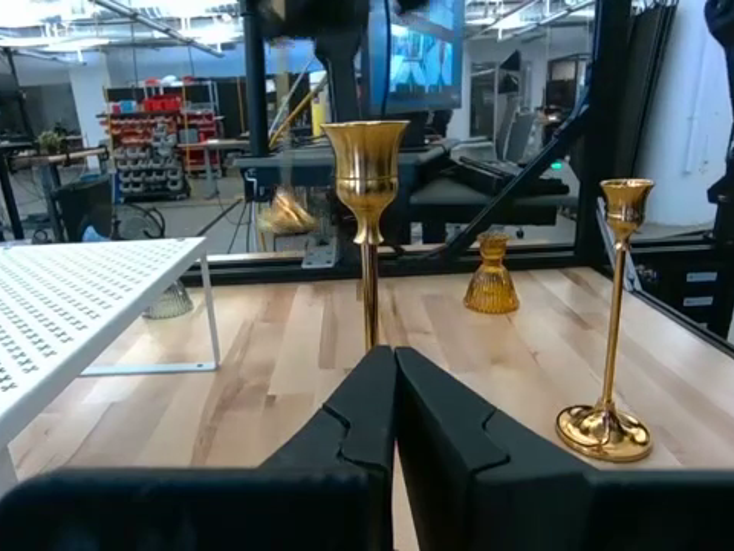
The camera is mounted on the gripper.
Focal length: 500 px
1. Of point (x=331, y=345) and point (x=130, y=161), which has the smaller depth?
Point (x=331, y=345).
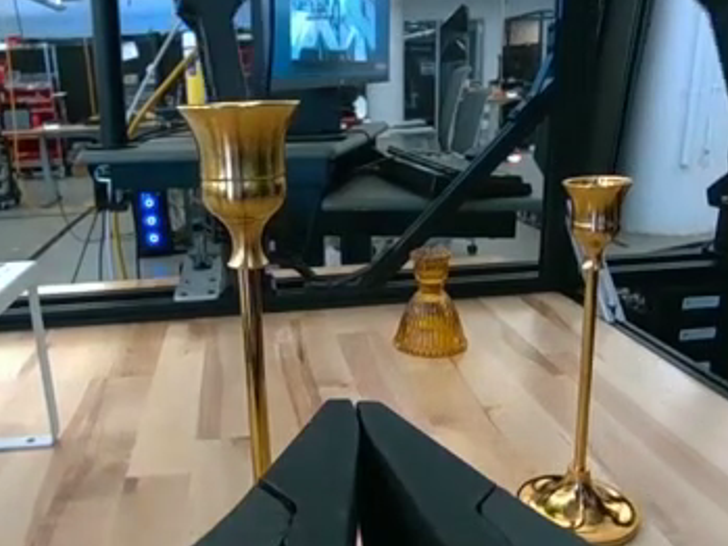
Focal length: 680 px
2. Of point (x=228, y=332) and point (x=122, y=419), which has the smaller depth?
Point (x=122, y=419).
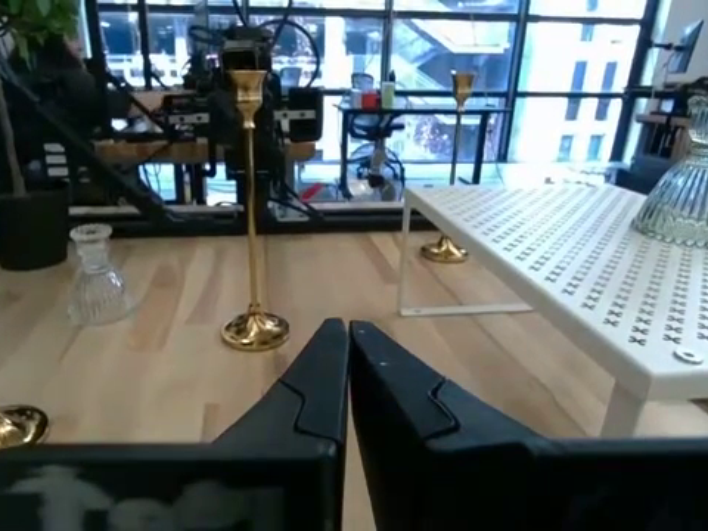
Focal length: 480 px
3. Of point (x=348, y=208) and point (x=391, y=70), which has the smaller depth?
Point (x=348, y=208).
